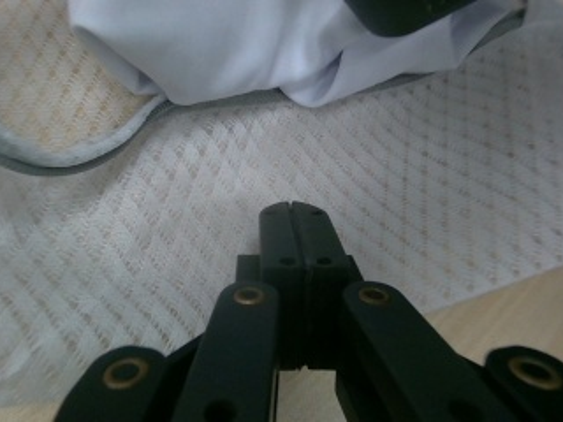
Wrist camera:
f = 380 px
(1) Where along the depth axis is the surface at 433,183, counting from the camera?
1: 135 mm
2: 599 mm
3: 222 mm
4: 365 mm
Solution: 1
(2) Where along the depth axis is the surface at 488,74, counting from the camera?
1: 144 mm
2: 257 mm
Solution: 1
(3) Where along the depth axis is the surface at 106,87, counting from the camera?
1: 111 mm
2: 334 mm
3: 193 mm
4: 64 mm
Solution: 1
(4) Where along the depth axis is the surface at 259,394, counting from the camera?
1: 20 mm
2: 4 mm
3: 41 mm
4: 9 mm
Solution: 3
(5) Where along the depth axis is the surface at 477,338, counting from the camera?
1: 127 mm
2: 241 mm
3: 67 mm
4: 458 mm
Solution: 1
